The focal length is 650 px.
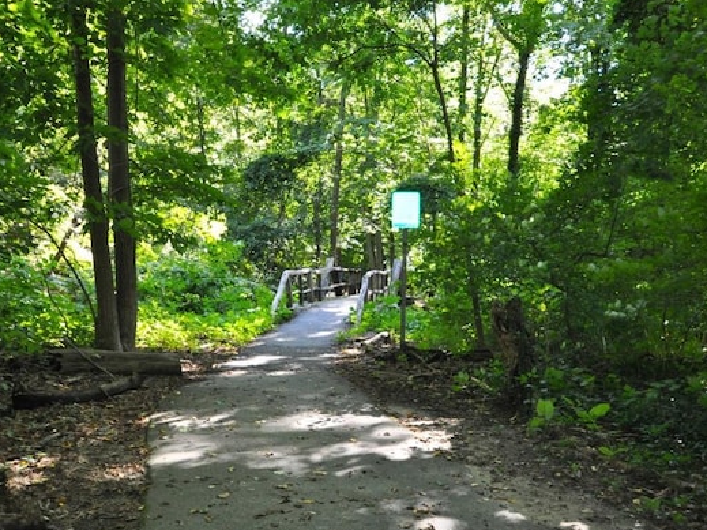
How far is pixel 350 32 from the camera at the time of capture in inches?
454

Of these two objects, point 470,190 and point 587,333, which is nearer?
point 587,333

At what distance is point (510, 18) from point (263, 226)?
43.0ft

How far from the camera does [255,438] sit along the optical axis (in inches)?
227

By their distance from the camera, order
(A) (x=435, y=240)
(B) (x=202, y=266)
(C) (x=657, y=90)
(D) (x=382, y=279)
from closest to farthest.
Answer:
(C) (x=657, y=90) → (A) (x=435, y=240) → (B) (x=202, y=266) → (D) (x=382, y=279)

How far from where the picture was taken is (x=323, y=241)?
108 ft

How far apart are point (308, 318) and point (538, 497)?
41.6 feet

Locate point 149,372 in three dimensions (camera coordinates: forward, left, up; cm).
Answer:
(839, 265, -139)

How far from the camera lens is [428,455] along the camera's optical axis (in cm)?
527

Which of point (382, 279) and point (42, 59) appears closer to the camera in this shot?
point (42, 59)

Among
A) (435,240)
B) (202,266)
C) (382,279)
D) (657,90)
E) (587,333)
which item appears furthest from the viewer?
(382,279)

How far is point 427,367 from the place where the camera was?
903 cm

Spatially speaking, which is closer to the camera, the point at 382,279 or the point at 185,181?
the point at 185,181

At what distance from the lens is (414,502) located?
165 inches

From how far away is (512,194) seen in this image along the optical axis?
8.15 m

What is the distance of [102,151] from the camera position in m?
14.6

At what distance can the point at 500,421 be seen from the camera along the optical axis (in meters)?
6.42

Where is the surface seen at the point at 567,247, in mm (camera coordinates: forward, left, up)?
(7261, -2361, 195)

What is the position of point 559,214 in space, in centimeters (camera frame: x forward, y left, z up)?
(723, -226, 55)

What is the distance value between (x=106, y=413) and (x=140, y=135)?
319 inches

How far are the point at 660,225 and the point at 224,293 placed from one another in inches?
478

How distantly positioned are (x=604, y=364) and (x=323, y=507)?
4437 mm

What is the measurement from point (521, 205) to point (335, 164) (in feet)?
55.8
